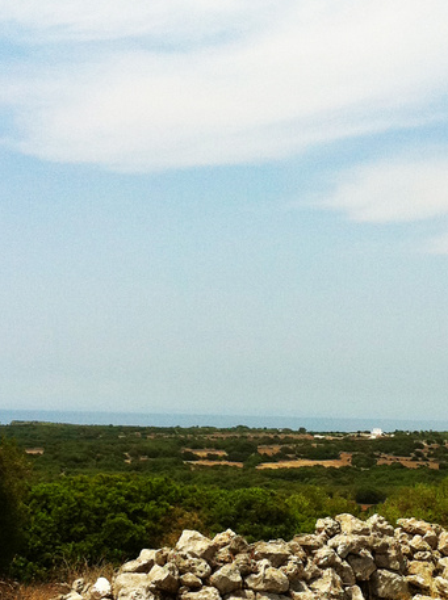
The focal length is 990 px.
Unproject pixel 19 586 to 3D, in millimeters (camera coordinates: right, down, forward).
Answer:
(-3650, 5123, 17502)

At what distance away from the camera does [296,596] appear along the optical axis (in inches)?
517

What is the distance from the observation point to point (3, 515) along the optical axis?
18698 mm

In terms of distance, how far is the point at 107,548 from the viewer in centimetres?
2306

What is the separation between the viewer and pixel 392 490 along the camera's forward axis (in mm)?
49027

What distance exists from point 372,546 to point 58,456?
58.6m

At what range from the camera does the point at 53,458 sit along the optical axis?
68235 millimetres

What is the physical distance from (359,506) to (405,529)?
23654mm

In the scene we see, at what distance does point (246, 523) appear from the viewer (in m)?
26.3

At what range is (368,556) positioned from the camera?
14995 mm

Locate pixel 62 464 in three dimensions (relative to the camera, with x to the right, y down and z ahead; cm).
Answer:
(-1060, 1088, 6500)

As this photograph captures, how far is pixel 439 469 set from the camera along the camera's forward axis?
68.9 metres

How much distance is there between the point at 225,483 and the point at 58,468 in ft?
41.8

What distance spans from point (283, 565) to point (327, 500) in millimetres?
19879

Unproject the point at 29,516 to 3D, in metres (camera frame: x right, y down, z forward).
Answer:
(-4.39, 4.93, 22.30)

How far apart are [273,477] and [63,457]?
18202 millimetres

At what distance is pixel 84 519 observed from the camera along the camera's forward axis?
2366 centimetres
